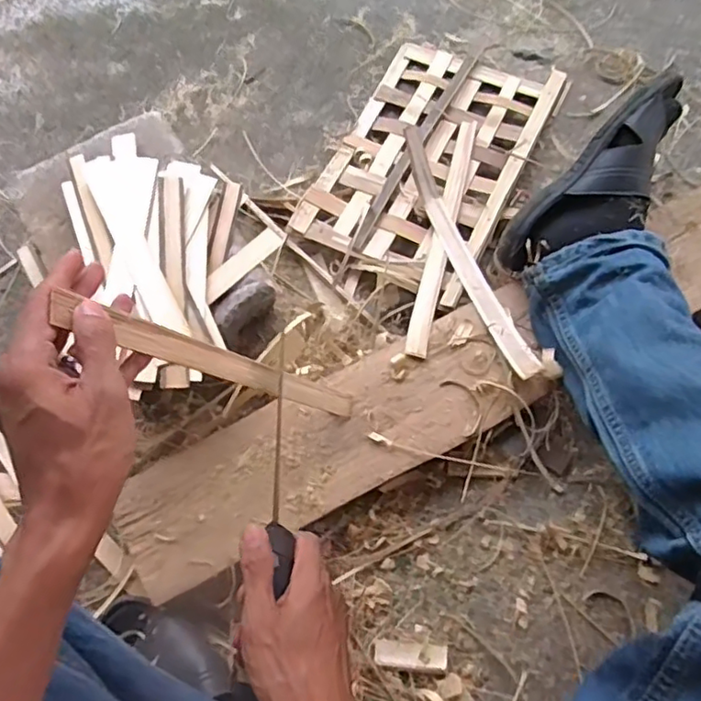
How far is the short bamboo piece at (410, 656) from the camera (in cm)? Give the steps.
Edge pixels: (374, 653), (447, 660)
True size ~ 7.1 cm
Size in pixels = sqrt((447 - 374)**2 + (660 - 653)**2) = 73 px
Focal length ~ 600 px
Depth = focal length * true size / size in pixels = 600 * 7.1 / 73 = 58.4 cm
